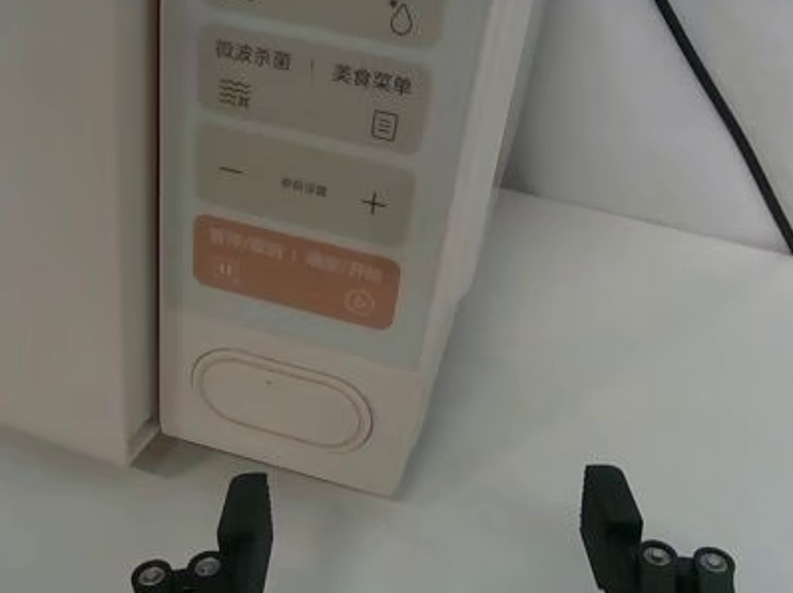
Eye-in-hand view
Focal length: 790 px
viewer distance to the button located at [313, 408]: 23.9 centimeters.
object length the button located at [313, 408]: 5.7 centimeters.
